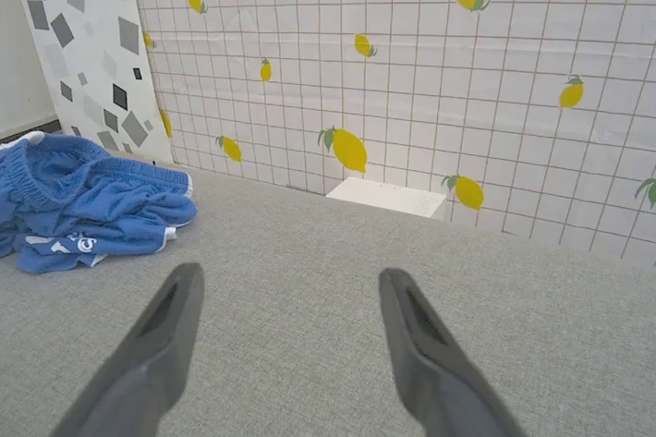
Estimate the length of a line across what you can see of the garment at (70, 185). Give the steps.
Actual size ≈ 11.2 cm
Edges: (66, 269), (73, 137)
Apparent size = sqrt((73 - 66)^2 + (269 - 137)^2) = 132 px
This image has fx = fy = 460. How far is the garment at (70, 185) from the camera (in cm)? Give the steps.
Depth = focal length * actual size / apparent size = 460 * 11.2 / 132 = 39.0 cm
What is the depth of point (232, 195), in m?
0.487
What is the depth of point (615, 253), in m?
0.769
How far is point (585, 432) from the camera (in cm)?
21.0
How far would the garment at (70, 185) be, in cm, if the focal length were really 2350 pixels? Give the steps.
Depth = focal length * actual size / apparent size = 2350 * 11.2 / 132 = 199.4 cm
